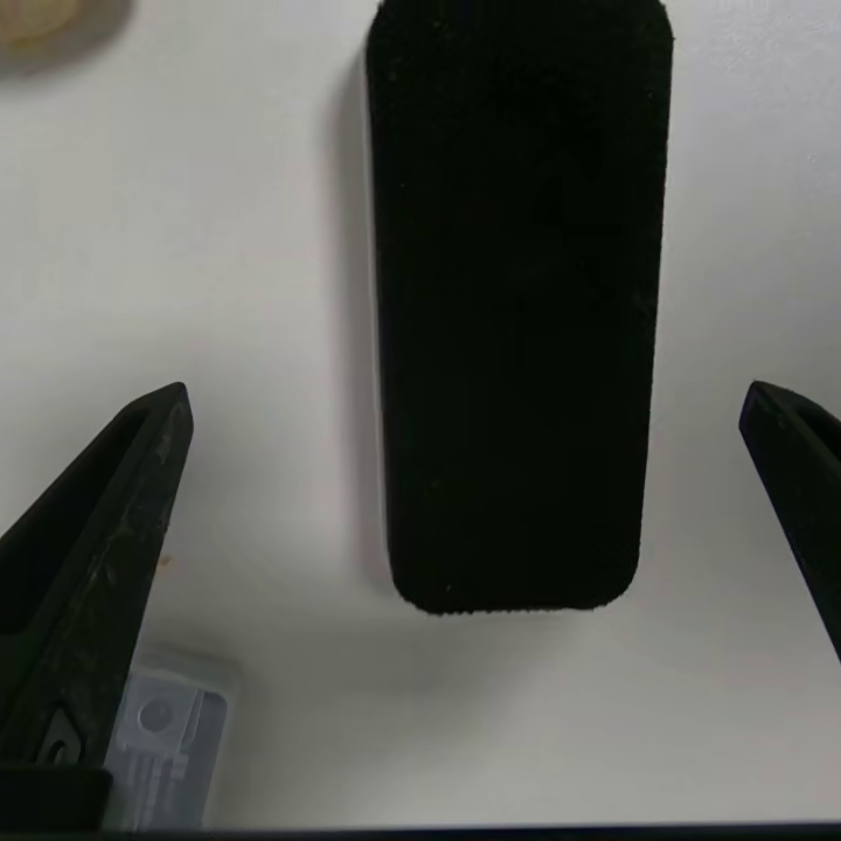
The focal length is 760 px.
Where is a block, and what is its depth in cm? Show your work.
Location: (518, 293)
Edge pixels: (376, 307), (657, 307)
Apparent span = 657 - 376 = 281 px
Real span: about 5.5 cm
Distance from the camera = focal length * real span / apparent span = 760 * 5.5 / 281 = 14.9 cm
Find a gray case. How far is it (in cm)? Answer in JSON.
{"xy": [167, 749], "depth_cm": 20.9}
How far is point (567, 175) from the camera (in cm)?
14.0
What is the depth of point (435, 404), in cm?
15.4
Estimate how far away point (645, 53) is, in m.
0.134
